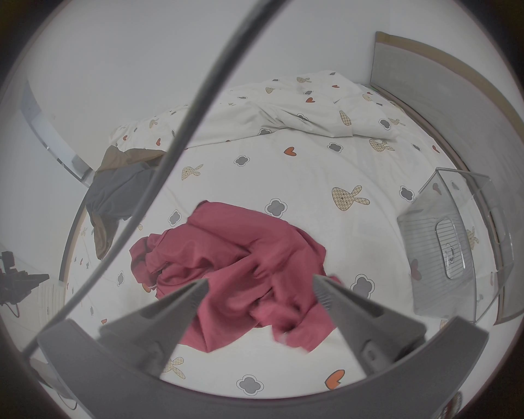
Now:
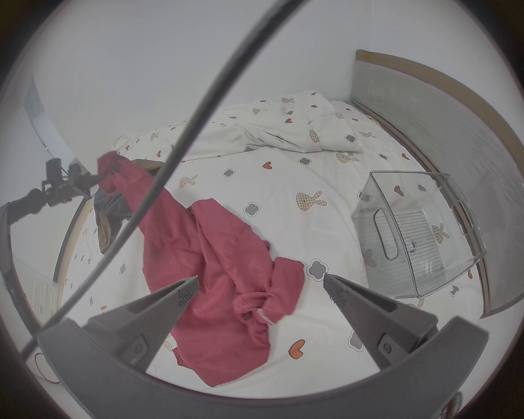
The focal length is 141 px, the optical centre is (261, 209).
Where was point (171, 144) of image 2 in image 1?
[172, 130]
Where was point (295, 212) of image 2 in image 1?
[332, 212]
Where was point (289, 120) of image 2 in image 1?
[310, 100]
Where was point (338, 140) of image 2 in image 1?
[371, 124]
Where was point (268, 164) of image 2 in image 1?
[291, 149]
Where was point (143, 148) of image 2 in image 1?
[142, 137]
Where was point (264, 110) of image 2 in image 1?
[278, 89]
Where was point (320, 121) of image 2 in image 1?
[347, 102]
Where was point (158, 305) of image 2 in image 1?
on the gripper
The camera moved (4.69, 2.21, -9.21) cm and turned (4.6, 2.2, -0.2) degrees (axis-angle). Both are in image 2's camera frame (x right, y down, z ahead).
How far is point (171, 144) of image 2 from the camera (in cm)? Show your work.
In image 1: (172, 130)
Lens distortion: too large to triangulate
Estimated depth ≈ 66.5 cm
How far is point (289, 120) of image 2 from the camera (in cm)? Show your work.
In image 1: (310, 100)
Lens distortion: too large to triangulate
Estimated depth ≈ 58.3 cm
